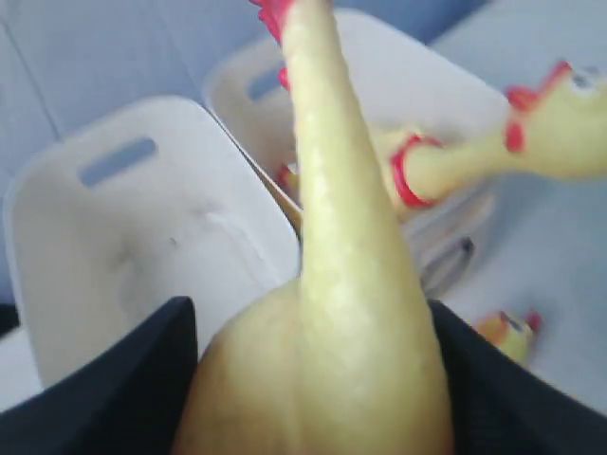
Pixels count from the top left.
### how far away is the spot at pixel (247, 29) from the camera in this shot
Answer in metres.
0.603 metres

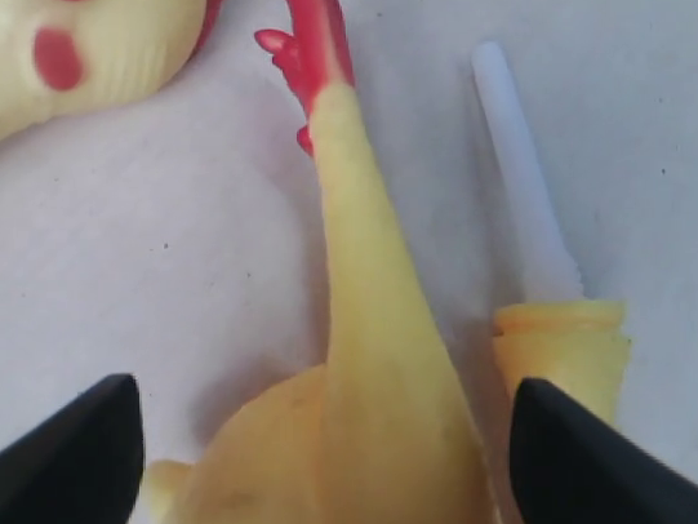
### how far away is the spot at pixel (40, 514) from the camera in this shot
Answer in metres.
0.079 metres

